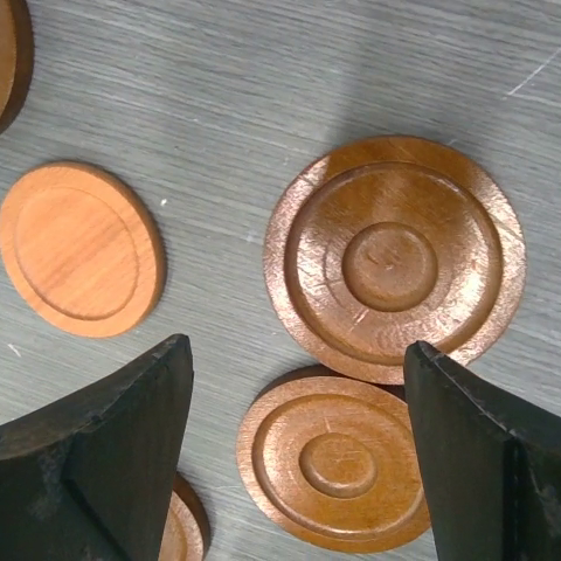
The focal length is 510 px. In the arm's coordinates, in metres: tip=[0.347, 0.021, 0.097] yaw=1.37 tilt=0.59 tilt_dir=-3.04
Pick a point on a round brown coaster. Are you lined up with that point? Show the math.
Round brown coaster: pixel (397, 254)
Where the gripper would land: (334, 273)
Gap right in the picture ~ 0.026 m
Gap up in the picture ~ 0.010 m
Picture right, in the arm's axes = (cos(yaw), sin(yaw)) = (cos(1.37), sin(1.37)) = (0.199, 0.980)
Picture up, in the arm's axes = (-sin(yaw), cos(yaw)) = (-0.980, 0.199)
Move = gap right * picture right + gap up * picture up = 0.026 * (0.199, 0.980) + 0.010 * (-0.980, 0.199) = (-0.005, 0.027) m
Target = tip + move = (0.347, 0.021) + (-0.005, 0.027) = (0.342, 0.048) m
Distance to move = sqrt((-0.005)**2 + 0.027**2) = 0.027 m
Lined up (within 0.02 m)? 0.027 >= 0.02, so no
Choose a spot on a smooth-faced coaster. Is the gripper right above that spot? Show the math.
Smooth-faced coaster: pixel (77, 233)
Where the gripper would land: (334, 273)
Gap right in the picture ~ -0.127 m
Gap up in the picture ~ 0.012 m
Picture right, in the arm's axes = (cos(yaw), sin(yaw)) = (cos(1.37), sin(1.37)) = (0.199, 0.980)
Picture up, in the arm's axes = (-sin(yaw), cos(yaw)) = (-0.980, 0.199)
Move = gap right * picture right + gap up * picture up = -0.127 * (0.199, 0.980) + 0.012 * (-0.980, 0.199) = (-0.037, -0.122) m
Target = tip + move = (0.347, 0.021) + (-0.037, -0.122) = (0.310, -0.101) m
Distance to move = sqrt((-0.037)**2 + (-0.122)**2) = 0.127 m
Lined up (within 0.02 m)? 0.127 >= 0.02, so no
